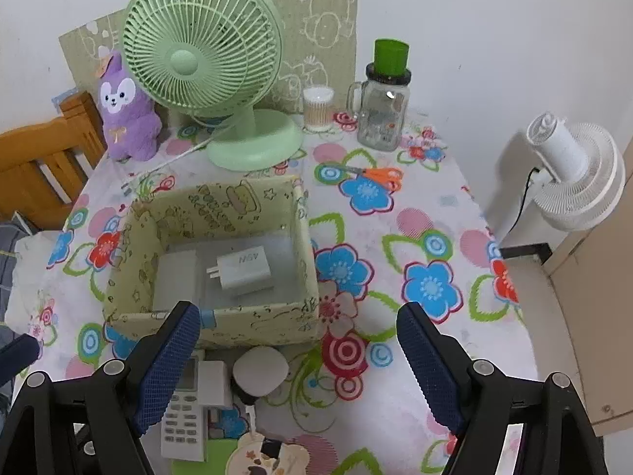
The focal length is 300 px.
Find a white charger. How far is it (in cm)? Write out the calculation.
Location: (244, 267)
Opposite edges: (218, 278), (269, 265)
Apparent span = sqrt((269 - 218)^2 + (278 - 265)^2) = 53 px
Physical span ≈ 5.8 cm
Depth = focal length * physical span / apparent span = 300 * 5.8 / 53 = 32.8 cm
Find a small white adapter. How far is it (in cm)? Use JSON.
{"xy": [215, 382], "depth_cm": 24.5}
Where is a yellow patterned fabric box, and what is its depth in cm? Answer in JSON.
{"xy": [252, 322], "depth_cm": 23.0}
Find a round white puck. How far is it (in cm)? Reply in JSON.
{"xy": [261, 373], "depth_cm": 26.5}
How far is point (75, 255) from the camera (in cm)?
38.6
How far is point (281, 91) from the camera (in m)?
0.55
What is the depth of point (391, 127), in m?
0.45
